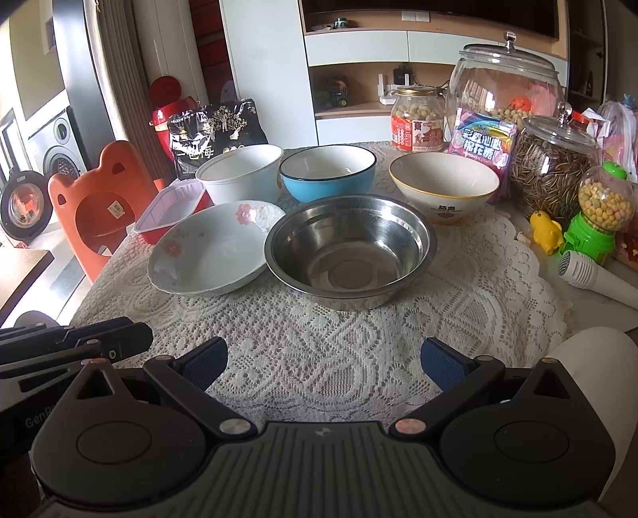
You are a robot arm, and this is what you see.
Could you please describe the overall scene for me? Several bowls and dishes are arranged on a table covered with a white lace cloth, with glass jars and other small items on the right. An orange chair stands to the left, and white cabinets and shelves are in the background. Black gripper parts are visible along the bottom of the view.
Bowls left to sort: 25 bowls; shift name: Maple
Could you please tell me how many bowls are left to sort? 25 bowls
Tell me how far into the scene the surface at (299, 356) sits, measured from the camera. 26.2 cm.
Give an estimate of the distance between the floral deep plate at (213, 253) and the surface at (299, 356). 20.7 cm.
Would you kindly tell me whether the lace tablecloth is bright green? No, it is white or off-white.
Determine the distance from the surface at (386, 114) to the seed jar at (552, 159). 151.7 cm.
